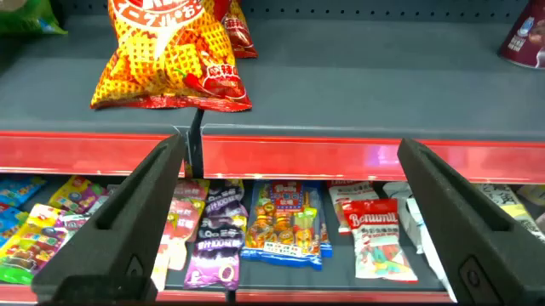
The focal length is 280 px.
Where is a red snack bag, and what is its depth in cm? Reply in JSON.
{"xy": [370, 213], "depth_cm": 59.1}
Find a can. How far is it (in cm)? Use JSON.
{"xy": [523, 46], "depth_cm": 33.5}
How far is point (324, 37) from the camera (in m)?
0.392
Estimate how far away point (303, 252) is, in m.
0.531
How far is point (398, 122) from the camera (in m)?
0.251
